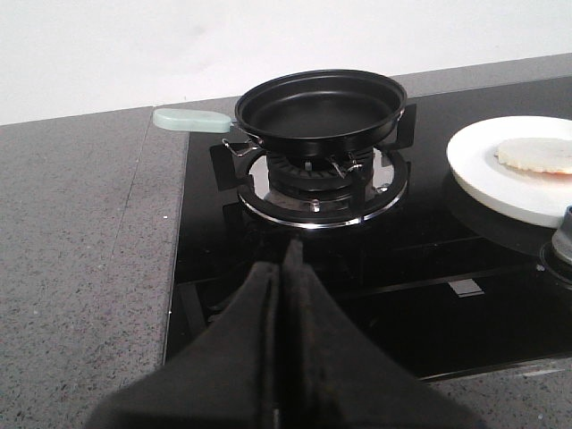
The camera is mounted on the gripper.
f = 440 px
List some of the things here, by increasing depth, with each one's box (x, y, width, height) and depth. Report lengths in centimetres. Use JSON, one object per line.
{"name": "black gas stove", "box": [165, 78, 407, 301], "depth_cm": 33.7}
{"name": "white plate", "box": [447, 116, 125, 112], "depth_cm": 40.8}
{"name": "round flat bread", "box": [496, 138, 76, 36], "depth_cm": 43.8}
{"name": "black frying pan", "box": [235, 70, 172, 87], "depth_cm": 46.6}

